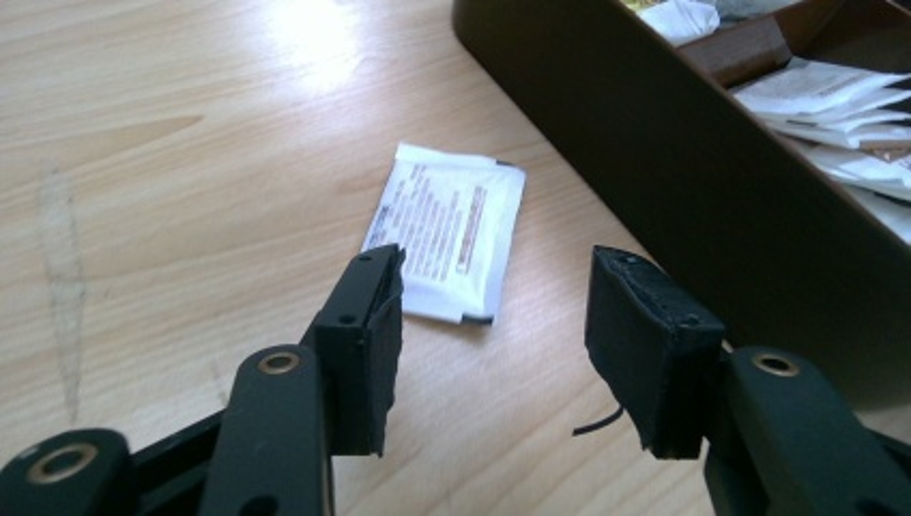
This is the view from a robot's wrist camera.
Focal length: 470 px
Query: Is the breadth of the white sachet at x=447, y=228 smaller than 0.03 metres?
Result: no
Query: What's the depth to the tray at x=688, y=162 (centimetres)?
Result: 14.1
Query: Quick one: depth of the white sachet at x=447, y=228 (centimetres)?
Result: 16.0
